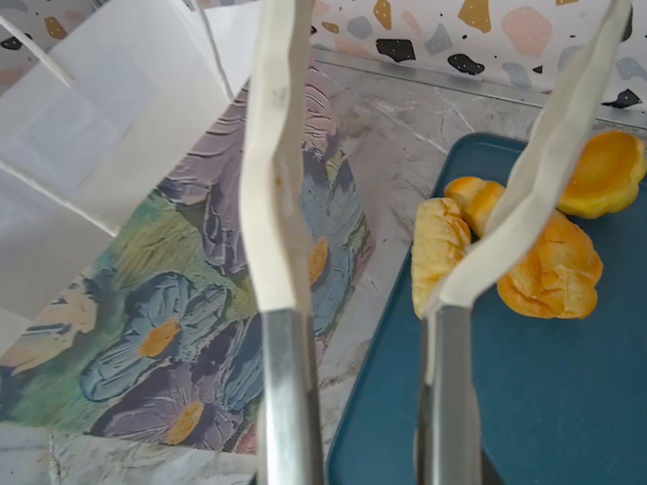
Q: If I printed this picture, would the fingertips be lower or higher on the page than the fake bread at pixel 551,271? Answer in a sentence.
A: In the picture, the fingertips appear lower than the fake bread at pixel 551,271.
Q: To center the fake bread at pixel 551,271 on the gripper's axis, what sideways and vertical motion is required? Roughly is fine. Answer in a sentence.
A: Move the gripper 150 mm to the right and 95 mm down.
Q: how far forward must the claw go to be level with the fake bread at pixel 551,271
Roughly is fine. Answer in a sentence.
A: That'd be 224 mm.
